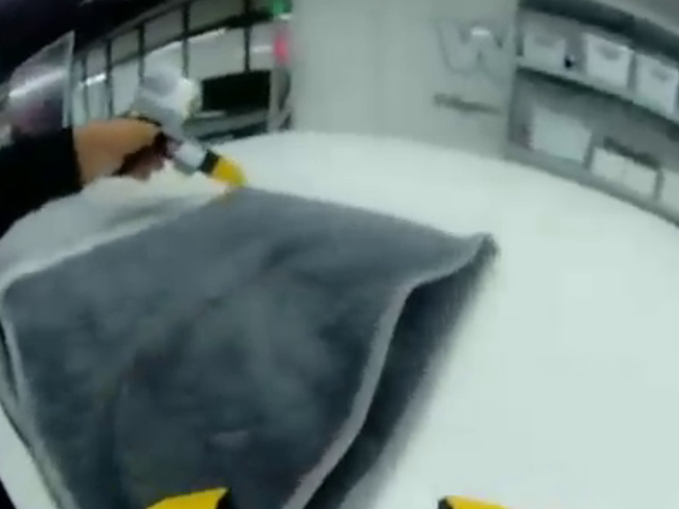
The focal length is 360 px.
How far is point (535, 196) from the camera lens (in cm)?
62.9

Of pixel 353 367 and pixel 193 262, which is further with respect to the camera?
pixel 193 262

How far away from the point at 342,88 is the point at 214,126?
3.380 feet

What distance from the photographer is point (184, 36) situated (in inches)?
151.69

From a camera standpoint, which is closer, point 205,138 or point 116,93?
point 205,138

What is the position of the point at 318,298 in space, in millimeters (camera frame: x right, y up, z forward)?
(-13, -28, 233)

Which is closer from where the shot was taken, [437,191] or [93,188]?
[437,191]

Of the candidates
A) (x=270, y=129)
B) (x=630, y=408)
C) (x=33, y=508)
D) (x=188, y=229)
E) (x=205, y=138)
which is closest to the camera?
(x=33, y=508)

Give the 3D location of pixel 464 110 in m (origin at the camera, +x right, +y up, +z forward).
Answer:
(0.929, 1.118, 2.501)

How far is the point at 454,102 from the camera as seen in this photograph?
2510 millimetres

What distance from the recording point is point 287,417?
0.479ft

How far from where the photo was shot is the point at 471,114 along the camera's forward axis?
8.149 ft

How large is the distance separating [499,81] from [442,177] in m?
2.239

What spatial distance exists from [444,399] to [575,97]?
275.9 centimetres

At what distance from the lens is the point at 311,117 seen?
9.421 ft

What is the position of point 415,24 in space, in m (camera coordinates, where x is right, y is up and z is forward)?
(0.579, 1.805, 2.374)

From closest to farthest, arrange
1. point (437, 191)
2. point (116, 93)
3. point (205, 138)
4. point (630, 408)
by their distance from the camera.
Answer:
point (630, 408) < point (437, 191) < point (205, 138) < point (116, 93)

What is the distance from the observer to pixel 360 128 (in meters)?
2.809

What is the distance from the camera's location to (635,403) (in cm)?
16.8

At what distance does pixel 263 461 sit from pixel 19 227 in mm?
646

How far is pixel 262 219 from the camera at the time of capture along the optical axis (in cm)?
36.2

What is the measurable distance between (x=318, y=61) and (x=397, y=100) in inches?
27.74

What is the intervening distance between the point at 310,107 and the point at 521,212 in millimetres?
2649
